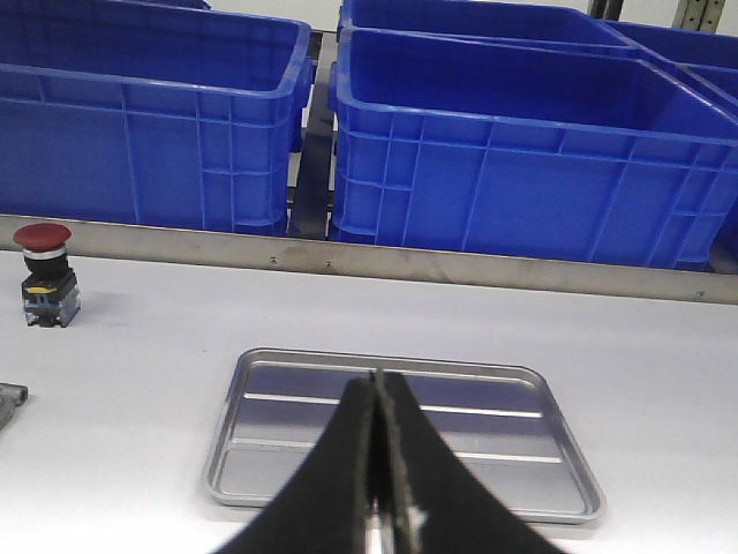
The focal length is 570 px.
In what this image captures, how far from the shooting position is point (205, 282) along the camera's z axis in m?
0.55

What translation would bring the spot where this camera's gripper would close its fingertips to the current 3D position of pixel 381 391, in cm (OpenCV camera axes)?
(0.0, -0.9, -1.3)

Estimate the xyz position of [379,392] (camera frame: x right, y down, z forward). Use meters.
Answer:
(0.003, 0.024, 0.103)

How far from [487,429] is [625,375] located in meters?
0.16

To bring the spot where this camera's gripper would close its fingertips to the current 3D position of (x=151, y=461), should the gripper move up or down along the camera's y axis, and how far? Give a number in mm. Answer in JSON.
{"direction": "down", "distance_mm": 87}

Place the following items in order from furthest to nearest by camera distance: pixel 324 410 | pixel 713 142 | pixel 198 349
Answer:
pixel 713 142 > pixel 198 349 > pixel 324 410

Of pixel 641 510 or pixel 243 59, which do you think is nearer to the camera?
pixel 641 510

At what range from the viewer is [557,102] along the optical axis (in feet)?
2.71

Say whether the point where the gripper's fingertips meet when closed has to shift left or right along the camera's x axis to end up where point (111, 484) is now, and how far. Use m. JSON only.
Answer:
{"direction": "left", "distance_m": 0.149}

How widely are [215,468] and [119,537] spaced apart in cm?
6.1

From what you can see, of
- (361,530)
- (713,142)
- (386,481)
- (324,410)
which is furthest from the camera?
(713,142)

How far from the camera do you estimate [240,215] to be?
57.4 centimetres

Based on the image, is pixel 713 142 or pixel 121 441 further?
pixel 713 142

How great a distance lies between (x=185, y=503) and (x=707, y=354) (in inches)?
18.38

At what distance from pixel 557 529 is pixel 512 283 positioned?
31.3cm

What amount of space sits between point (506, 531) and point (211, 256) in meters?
0.55

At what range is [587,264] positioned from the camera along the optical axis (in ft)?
1.98

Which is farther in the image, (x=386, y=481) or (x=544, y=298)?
(x=544, y=298)

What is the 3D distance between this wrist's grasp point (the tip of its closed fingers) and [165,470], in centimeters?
27.1

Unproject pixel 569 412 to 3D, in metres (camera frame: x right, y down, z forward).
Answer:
(0.153, 0.112, 0.430)

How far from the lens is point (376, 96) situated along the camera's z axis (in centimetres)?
81.6

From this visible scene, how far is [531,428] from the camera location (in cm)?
40.2

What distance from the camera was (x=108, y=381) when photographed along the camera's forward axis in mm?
408

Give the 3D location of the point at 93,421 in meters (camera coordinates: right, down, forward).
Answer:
(-0.176, 0.102, 0.371)

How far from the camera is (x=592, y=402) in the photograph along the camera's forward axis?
0.44 metres

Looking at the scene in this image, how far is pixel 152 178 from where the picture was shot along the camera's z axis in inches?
21.64

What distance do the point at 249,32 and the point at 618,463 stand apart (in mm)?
668
